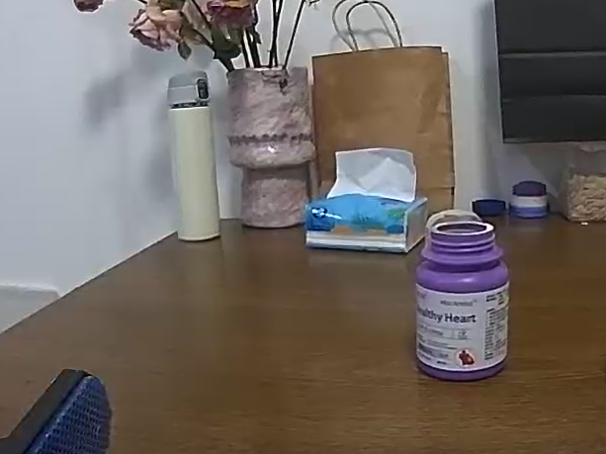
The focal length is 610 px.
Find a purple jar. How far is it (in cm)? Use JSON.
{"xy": [465, 280], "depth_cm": 38.2}
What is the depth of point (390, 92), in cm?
90.9
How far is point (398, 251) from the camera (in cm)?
73.5
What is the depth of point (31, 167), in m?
1.073
